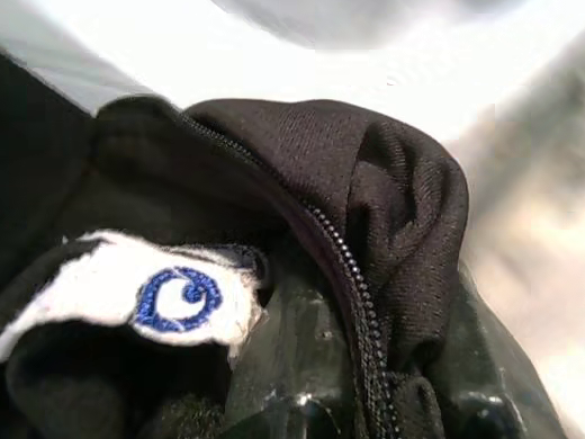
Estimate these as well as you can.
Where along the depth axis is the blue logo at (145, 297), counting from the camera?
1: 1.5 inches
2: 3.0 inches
2
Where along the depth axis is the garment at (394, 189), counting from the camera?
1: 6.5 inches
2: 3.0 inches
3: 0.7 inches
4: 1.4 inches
2
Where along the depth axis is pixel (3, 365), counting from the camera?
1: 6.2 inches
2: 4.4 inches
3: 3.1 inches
3
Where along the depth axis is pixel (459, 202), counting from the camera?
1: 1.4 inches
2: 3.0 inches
2
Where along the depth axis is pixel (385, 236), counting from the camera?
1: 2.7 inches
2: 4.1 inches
1
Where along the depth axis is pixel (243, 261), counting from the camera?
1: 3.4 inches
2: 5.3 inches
1
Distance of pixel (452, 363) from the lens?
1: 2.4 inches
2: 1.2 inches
1
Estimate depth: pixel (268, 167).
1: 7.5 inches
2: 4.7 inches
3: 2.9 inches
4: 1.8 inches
3
